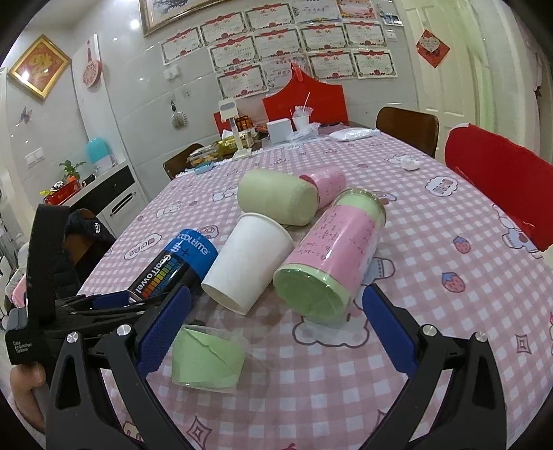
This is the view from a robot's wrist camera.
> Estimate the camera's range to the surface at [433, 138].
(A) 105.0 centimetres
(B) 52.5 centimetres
(B) 52.5 centimetres
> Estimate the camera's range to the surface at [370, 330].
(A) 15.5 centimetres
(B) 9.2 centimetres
(A) 15.5 centimetres
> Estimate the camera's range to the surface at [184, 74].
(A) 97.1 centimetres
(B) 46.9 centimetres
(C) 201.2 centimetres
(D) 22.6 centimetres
(A) 97.1 centimetres
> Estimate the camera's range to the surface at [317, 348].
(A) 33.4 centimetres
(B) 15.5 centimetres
(B) 15.5 centimetres
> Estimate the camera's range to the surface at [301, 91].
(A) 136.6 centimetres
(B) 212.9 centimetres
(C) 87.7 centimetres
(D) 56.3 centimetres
(C) 87.7 centimetres
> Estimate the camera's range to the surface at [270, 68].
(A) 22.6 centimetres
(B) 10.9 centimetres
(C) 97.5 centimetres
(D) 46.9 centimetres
(C) 97.5 centimetres
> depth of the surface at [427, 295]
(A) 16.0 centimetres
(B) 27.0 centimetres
(A) 16.0 centimetres
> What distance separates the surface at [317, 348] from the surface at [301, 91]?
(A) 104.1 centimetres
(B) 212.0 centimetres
(A) 104.1 centimetres
